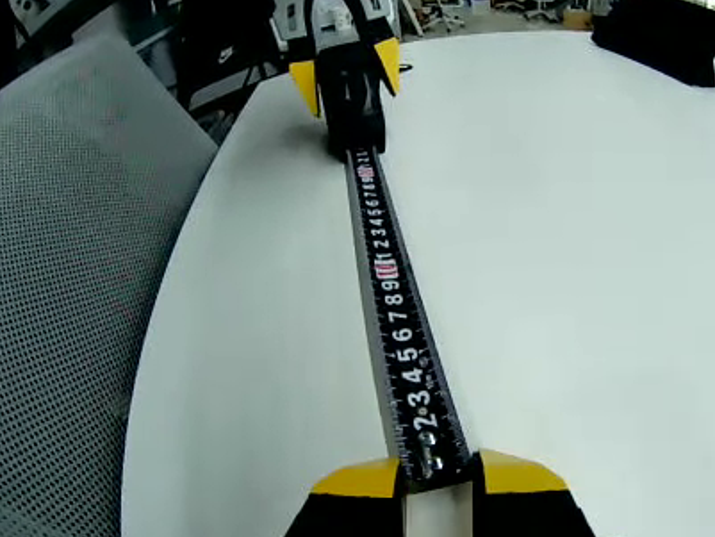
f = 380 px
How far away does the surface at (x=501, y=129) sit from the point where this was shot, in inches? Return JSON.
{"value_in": 11.2}
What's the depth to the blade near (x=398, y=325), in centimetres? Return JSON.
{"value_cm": 15.4}
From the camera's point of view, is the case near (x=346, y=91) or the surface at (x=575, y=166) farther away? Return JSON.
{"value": "case near (x=346, y=91)"}
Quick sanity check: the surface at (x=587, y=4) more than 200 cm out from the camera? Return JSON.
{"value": true}
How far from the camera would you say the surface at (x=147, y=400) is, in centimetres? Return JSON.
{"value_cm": 17.6}
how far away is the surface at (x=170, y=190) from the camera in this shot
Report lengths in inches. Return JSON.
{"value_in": 12.7}
